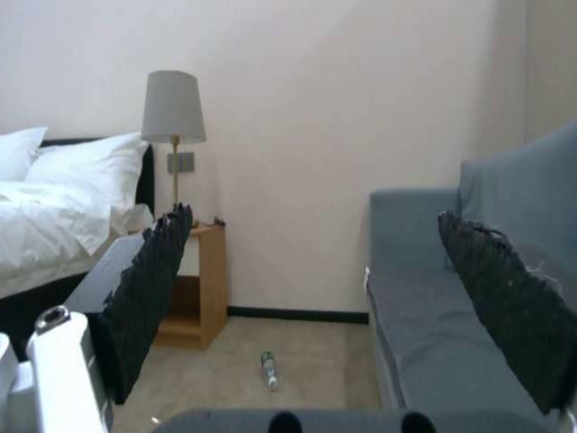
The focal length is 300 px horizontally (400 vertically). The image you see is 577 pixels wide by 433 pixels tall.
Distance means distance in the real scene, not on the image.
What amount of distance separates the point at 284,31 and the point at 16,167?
167.0cm

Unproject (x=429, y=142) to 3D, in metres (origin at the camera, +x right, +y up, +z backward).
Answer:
(0.757, 0.299, -1.595)

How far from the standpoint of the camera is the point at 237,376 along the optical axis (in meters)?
1.249

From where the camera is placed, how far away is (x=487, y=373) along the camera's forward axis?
1.944ft

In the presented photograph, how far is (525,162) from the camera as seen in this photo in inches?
41.14

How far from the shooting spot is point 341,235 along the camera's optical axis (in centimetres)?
170.2

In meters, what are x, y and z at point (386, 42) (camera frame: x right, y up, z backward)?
(0.527, 0.707, -1.599)

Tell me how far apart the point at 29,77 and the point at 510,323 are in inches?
104.56

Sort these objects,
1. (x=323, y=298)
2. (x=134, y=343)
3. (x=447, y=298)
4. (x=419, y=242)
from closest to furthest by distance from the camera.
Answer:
1. (x=134, y=343)
2. (x=447, y=298)
3. (x=419, y=242)
4. (x=323, y=298)

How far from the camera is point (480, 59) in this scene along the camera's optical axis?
1.529m

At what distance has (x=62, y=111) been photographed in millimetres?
1925

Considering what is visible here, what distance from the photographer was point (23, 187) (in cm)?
127.3

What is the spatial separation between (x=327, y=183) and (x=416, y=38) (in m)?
0.743

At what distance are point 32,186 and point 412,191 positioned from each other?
1.736 meters

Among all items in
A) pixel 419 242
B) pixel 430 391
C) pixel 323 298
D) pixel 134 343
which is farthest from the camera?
pixel 323 298

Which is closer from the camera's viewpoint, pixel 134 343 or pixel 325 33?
pixel 134 343

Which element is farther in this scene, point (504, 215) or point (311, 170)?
point (311, 170)

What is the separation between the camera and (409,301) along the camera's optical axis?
974 millimetres

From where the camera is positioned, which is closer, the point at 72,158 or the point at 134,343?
the point at 134,343

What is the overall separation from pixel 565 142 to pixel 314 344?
1143mm

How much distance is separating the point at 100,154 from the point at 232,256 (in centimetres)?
85.3

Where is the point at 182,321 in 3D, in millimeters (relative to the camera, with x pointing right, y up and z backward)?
(-548, -406, -1534)

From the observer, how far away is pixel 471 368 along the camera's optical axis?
0.608 meters
